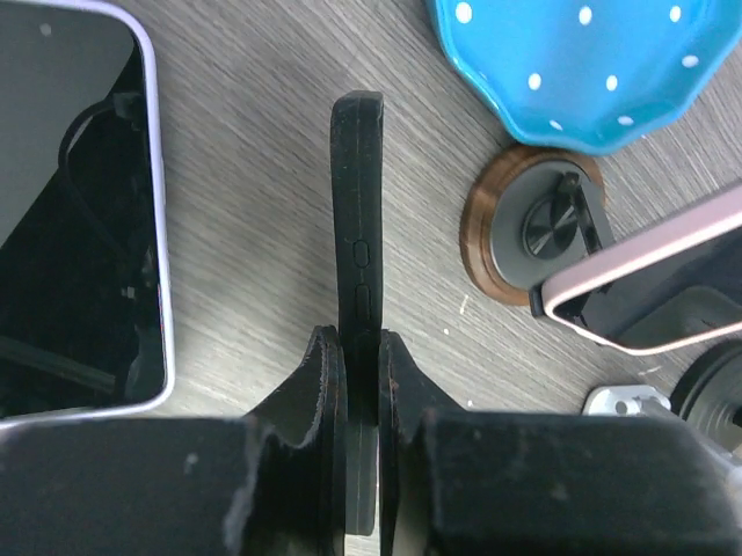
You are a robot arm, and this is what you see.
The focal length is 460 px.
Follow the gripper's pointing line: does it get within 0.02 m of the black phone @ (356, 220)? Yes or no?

No.

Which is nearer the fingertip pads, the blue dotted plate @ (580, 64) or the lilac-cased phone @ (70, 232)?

closer: the lilac-cased phone

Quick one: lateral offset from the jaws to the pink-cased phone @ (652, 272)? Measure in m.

Approximately 0.100 m to the right.

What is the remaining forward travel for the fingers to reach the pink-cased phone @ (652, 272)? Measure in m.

About 0.019 m along the axis.

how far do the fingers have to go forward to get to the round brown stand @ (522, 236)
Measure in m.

About 0.085 m along the axis.

